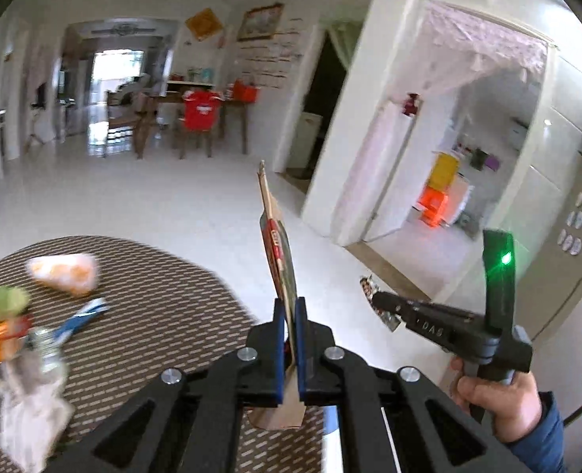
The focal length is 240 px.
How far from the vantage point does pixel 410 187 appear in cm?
207.6

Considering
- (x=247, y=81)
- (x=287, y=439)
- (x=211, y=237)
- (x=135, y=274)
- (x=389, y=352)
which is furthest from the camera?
(x=247, y=81)

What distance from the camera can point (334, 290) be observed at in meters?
1.418

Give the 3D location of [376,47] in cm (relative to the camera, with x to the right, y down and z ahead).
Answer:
(56.8, -125.2, 117.8)

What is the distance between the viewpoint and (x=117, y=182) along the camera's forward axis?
172.7cm

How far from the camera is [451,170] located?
2.624m

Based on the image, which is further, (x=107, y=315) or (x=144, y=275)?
(x=144, y=275)

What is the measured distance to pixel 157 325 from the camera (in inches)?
8.64

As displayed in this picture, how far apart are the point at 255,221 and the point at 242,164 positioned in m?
1.262

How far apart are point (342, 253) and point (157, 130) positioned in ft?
11.419

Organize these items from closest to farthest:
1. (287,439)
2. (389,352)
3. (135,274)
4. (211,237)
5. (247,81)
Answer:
(287,439) < (135,274) < (389,352) < (211,237) < (247,81)

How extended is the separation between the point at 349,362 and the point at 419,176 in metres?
2.420

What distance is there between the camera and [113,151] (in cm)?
226.2

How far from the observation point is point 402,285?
1657mm

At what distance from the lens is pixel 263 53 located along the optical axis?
100.68 inches

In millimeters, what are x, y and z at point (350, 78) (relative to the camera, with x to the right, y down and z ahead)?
(414, -1094, 1398)

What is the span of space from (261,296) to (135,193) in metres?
1.363

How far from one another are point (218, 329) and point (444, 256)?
9.037 ft

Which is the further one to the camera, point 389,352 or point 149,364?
point 389,352

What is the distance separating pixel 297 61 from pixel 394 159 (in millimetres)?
1627

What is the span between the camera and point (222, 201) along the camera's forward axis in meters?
1.923

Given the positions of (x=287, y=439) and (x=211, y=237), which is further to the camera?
(x=211, y=237)

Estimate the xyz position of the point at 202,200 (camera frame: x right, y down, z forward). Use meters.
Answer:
(-0.706, -0.294, 1.857)
